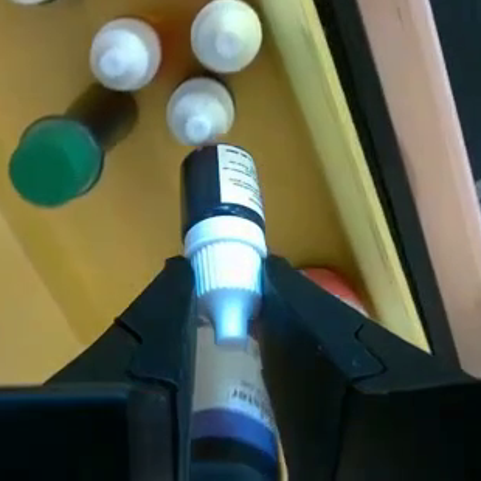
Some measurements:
Operator: To grasp the green cap, what opening width is needed in m?
Robot: 0.018
Operator: Judging from the image, how far is the white-capped bottle at (126, 55) from the small bottle at (227, 30) in m?
Robot: 0.024
Operator: width of the white-capped bottle at (126, 55) in m?
Robot: 0.017
